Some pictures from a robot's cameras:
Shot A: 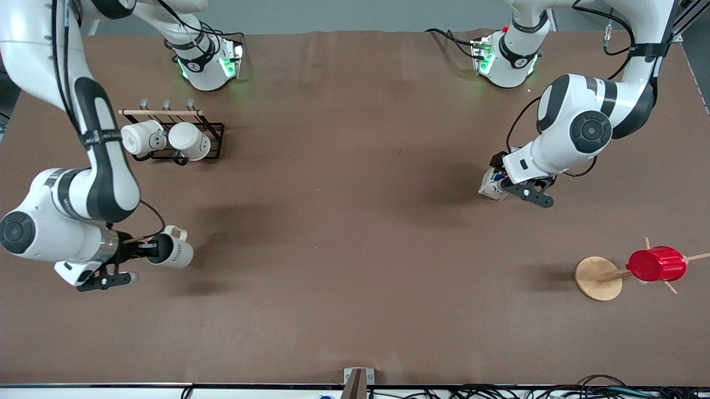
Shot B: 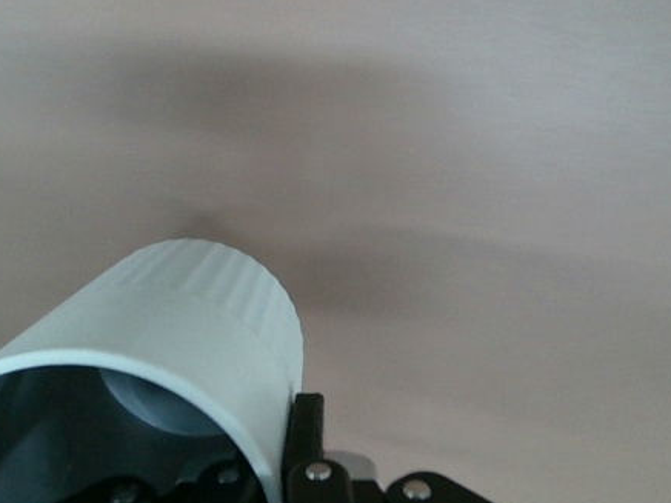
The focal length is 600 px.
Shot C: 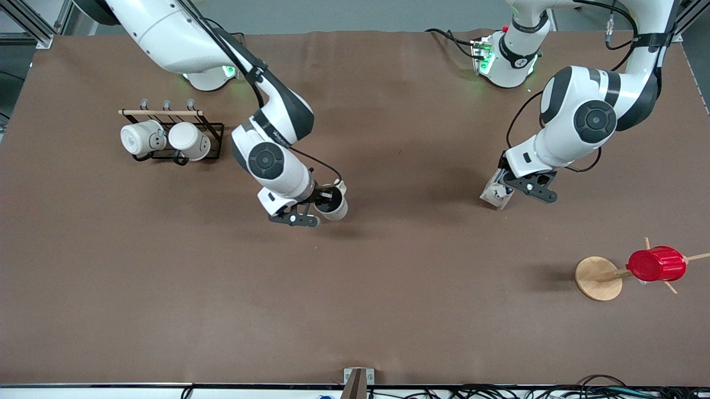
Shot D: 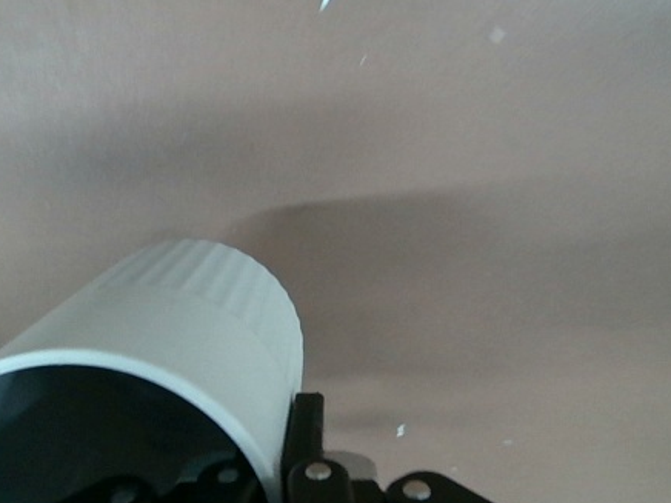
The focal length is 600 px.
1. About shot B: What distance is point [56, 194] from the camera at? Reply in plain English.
Estimated at 28.9 centimetres.
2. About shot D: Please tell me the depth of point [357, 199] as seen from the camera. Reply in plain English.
Depth: 23.4 centimetres.
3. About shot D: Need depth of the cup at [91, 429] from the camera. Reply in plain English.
The depth is 18.7 centimetres.
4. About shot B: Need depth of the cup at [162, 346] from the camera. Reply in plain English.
That's 13.0 centimetres.
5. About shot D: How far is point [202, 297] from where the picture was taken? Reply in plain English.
I'd estimate 15.8 centimetres.
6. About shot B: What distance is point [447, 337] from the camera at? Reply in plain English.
Looks like 29.3 centimetres.
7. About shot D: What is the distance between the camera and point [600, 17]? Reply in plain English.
20.3 centimetres from the camera.
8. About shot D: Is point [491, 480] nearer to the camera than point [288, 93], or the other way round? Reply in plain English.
It looks like point [288, 93] is nearer.
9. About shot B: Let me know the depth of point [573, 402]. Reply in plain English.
The camera is 29.7 centimetres from point [573, 402].
